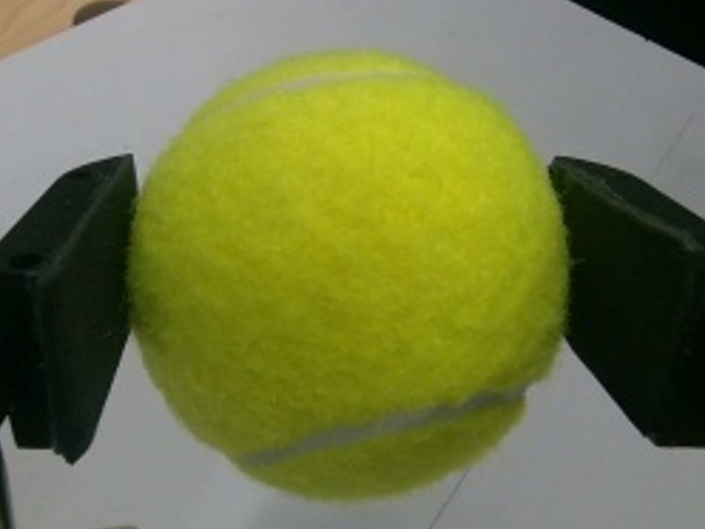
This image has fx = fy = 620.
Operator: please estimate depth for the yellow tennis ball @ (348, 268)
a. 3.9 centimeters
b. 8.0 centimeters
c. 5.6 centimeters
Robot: b
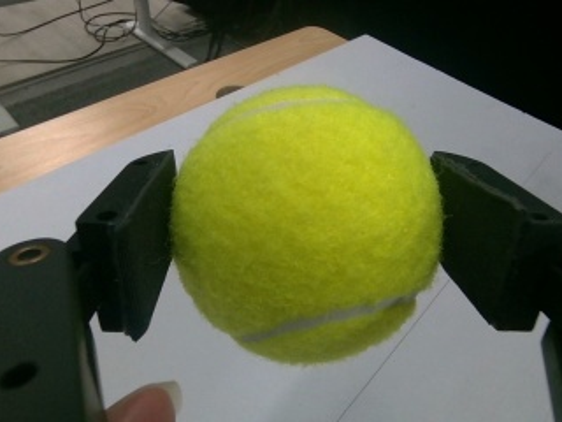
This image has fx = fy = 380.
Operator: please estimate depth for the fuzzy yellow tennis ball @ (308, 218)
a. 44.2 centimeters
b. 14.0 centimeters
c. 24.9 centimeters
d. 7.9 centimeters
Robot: d
